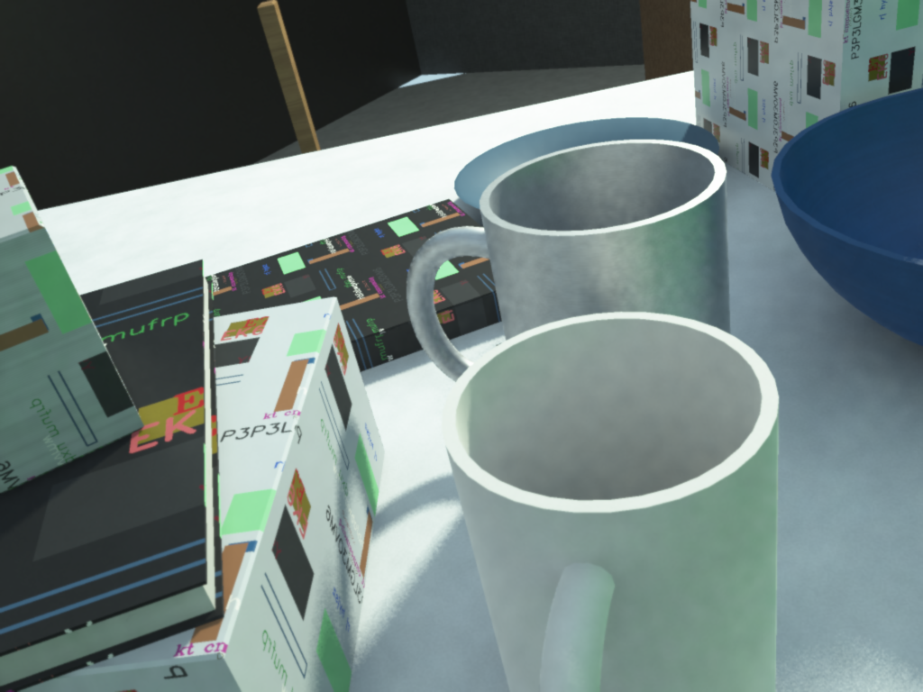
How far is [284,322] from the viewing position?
27.2 centimetres

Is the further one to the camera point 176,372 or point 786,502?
point 786,502

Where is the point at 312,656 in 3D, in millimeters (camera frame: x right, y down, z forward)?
(-38, 78, 203)

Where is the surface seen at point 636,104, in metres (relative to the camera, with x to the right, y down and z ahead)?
(0.140, -0.192, 0.640)

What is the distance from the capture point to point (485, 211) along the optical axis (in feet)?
0.816

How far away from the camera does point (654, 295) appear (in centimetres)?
23.0

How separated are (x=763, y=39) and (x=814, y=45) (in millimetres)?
47

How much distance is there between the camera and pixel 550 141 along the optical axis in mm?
562

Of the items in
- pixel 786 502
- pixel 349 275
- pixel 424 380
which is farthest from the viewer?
pixel 349 275

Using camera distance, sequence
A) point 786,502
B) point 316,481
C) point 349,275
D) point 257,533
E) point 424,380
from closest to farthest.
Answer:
1. point 257,533
2. point 316,481
3. point 786,502
4. point 424,380
5. point 349,275

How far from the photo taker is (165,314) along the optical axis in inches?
10.61

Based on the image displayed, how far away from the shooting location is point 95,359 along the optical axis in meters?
0.197

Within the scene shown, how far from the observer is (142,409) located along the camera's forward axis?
0.219 m

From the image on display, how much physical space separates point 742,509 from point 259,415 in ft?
0.438

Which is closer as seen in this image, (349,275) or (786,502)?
(786,502)

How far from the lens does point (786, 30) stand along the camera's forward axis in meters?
0.397

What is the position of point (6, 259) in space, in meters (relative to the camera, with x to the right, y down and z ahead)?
(-0.101, -0.019, 0.179)

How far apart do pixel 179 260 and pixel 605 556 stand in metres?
0.464

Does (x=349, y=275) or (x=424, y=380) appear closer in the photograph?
(x=424, y=380)

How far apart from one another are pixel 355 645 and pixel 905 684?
14.7 centimetres

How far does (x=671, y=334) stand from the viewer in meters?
0.188

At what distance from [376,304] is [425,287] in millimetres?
113

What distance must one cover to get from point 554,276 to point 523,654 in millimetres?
104
